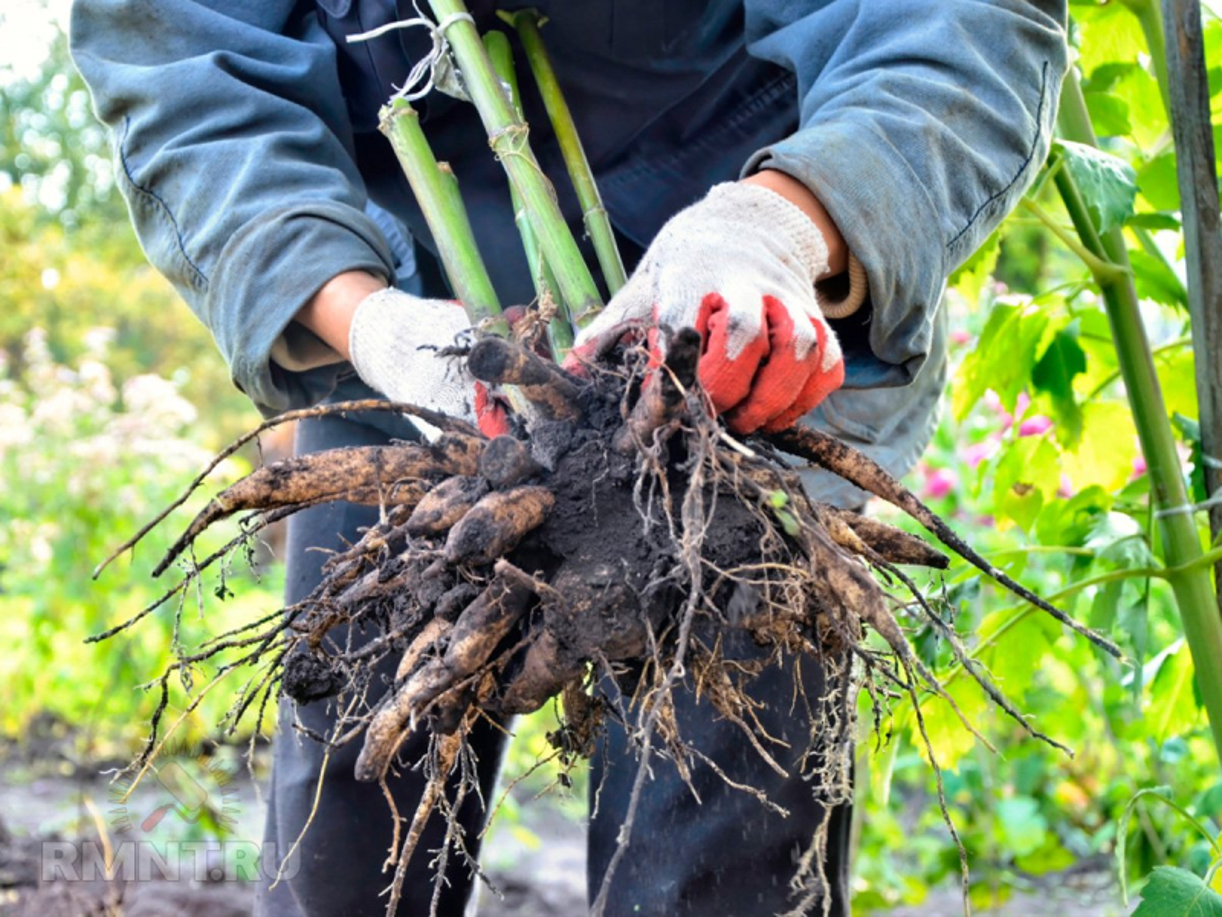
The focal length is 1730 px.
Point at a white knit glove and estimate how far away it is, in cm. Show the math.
Position in the image: (740, 304)
Edge pixels: (678, 213), (807, 408)
Size in the image = √((807 - 678)² + (408 - 213)²) = 234 px
True size ≈ 12.3 cm
Depth = focal length · true size / size in the image = 1730 · 12.3 / 234 = 90.9 cm
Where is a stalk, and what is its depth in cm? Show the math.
Position in the image: (518, 213)
Edge pixels: (494, 32), (561, 356)
Size in the image = √((561 - 494)² + (356 - 32)²) = 331 px
True size ≈ 19.7 cm
Depth = focal length · true size / size in the image = 1730 · 19.7 / 331 = 103.0 cm
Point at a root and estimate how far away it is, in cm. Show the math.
Position in the image: (283, 421)
Edge pixels: (93, 570), (463, 421)
Size in the image = √((463 - 93)² + (570 - 421)²) = 399 px
True size ≈ 22.6 cm
Depth = focal length · true size / size in the image = 1730 · 22.6 / 399 = 98.0 cm
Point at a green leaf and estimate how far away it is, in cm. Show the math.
Position in the image: (1062, 381)
Edge pixels: (1060, 330), (1065, 445)
Size in the image = √((1065 - 1060)² + (445 - 330)²) = 115 px
True size ≈ 8.0 cm
Depth = focal length · true size / size in the image = 1730 · 8.0 / 115 = 120.3 cm
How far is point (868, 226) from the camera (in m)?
0.939
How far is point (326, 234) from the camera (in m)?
1.047
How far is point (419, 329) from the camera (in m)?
1.025
